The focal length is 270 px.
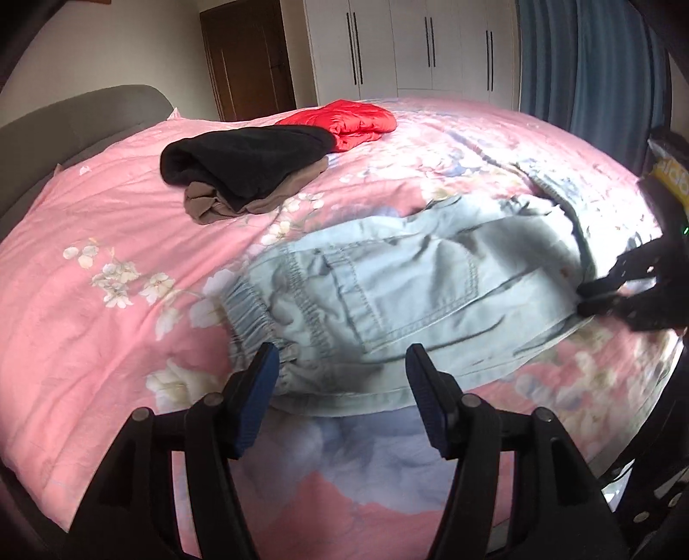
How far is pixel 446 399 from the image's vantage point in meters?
0.074

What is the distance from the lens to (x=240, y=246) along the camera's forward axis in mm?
295

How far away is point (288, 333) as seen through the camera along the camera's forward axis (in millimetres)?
173

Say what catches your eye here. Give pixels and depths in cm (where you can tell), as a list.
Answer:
- black garment (246,160): 33.9 cm
- blue curtain (603,65)
- pink floral bed cover (108,302)
- red quilted jacket (349,123): 47.8 cm
- grey headboard (78,112)

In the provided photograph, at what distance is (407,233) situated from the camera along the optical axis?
24.5 cm

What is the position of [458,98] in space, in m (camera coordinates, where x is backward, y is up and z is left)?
(-2.089, 1.922, -1.192)

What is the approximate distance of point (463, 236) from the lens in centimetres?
23.8

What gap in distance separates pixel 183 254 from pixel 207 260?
0.040 m

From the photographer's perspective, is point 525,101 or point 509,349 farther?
point 525,101

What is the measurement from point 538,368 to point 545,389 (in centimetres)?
1.9

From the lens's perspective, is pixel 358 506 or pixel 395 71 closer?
pixel 358 506

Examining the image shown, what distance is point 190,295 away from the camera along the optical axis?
240mm

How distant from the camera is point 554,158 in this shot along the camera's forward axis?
0.476 metres

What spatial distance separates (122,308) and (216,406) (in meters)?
0.232

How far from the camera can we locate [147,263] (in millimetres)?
259

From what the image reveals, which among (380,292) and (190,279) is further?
(190,279)

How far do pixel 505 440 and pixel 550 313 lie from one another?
6.64 inches

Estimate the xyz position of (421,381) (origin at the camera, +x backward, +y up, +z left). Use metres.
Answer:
(-0.090, -0.037, -0.028)
